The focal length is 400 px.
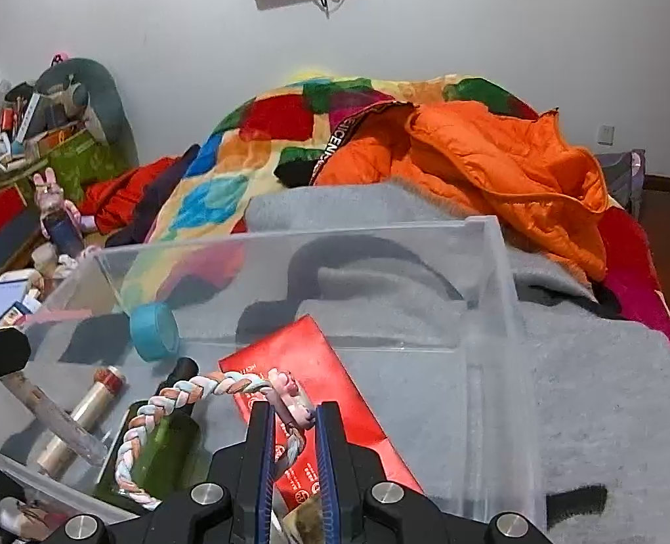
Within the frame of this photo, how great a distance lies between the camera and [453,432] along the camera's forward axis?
7.02 inches

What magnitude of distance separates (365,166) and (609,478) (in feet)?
1.37

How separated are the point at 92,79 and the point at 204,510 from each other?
198.5 centimetres

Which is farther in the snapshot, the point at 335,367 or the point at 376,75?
the point at 376,75

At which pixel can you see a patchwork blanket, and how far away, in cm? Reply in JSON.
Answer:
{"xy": [231, 189], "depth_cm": 67.7}

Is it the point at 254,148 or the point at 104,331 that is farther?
the point at 254,148

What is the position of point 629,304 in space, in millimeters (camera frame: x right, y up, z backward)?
(404, -31, -444)

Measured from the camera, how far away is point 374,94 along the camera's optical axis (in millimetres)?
785

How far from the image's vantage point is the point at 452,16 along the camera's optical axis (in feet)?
4.35

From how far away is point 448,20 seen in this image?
1.34m

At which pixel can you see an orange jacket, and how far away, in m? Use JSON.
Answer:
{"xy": [487, 176], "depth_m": 0.391}

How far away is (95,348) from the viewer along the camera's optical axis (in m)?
0.24

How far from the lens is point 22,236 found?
1.00 metres

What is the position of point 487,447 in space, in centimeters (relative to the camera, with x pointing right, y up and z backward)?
(7.2, -7.8, -16.5)

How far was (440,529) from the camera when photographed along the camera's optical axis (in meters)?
0.06

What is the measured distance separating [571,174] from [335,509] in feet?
1.70

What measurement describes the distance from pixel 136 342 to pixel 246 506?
0.19 m

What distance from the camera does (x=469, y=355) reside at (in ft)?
0.68

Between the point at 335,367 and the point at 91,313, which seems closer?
the point at 335,367
